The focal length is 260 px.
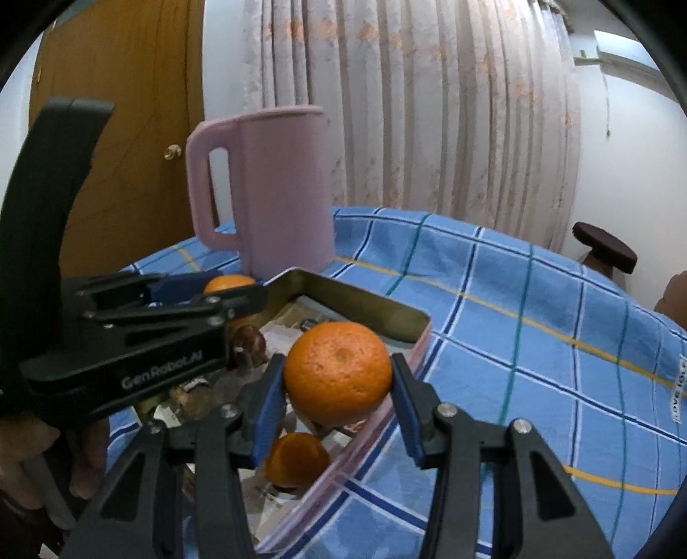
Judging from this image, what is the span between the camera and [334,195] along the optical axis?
3.051 ft

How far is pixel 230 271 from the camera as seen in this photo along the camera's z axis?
355mm

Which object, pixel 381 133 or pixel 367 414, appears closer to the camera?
pixel 367 414

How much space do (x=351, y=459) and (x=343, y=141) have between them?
94.3cm

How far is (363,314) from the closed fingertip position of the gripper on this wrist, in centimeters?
11.3

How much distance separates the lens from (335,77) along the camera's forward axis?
678mm

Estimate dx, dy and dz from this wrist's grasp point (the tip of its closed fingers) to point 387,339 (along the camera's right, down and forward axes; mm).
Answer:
(46, 3, 101)

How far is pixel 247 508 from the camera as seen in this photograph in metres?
0.114

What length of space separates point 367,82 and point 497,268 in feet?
2.828

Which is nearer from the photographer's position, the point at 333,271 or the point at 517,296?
the point at 517,296

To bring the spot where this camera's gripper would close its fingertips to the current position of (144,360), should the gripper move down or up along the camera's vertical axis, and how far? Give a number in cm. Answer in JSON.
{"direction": "up", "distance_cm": 1.7}

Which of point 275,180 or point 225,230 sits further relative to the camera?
point 225,230

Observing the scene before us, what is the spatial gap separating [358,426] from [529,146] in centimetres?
183.5

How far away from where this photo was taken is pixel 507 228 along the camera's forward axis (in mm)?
1359

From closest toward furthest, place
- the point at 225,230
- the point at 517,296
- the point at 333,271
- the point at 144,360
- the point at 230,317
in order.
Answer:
1. the point at 144,360
2. the point at 230,317
3. the point at 517,296
4. the point at 333,271
5. the point at 225,230

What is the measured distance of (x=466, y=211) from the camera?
1167 mm

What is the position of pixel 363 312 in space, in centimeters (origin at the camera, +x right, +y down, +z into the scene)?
(2.6, 1.7, 23.8)

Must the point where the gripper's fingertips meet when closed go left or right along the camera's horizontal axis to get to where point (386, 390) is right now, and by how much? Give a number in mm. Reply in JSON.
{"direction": "right", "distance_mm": 20}

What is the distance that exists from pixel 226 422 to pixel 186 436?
1.6cm

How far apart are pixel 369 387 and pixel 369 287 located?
222mm

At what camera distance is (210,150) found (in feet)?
0.772

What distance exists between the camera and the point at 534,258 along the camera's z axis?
9.84 inches

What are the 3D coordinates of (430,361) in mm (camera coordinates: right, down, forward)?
(82, 57, 211)

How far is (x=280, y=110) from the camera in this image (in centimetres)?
22.3

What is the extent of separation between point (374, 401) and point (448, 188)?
4.139 ft

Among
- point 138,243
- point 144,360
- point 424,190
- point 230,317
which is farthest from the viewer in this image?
point 424,190

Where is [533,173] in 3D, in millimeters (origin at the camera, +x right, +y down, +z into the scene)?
(1313, -804, 1232)
